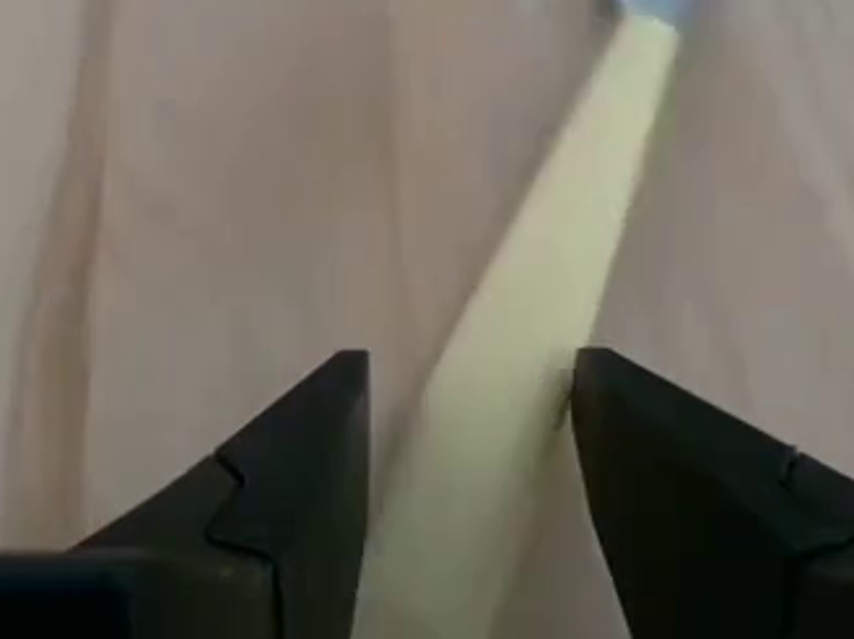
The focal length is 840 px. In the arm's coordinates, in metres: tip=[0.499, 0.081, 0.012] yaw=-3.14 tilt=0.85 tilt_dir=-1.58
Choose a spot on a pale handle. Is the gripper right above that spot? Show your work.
Pale handle: pixel (520, 351)
Spot straight below the gripper: (463, 399)
Gap right in the picture ≈ 0.009 m
Gap up in the picture ≈ 0.007 m
Picture right, in the arm's axes = (cos(yaw), sin(yaw)) = (cos(-3.14), sin(-3.14)) = (-1.000, -0.002)
Picture up, in the arm's axes = (-sin(yaw), cos(yaw)) = (0.002, -1.000)
Move = gap right × picture right + gap up × picture up = 0.009 × (-1.000, -0.002) + 0.007 × (0.002, -1.000) = (-0.009, -0.007) m
Target = tip + move = (0.499, 0.081) + (-0.009, -0.007) = (0.490, 0.074) m
Distance to move = √((-0.009)² + (-0.007)²) = 0.011 m
Lined up (within 0.02 m)? 0.011 < 0.02, so yes
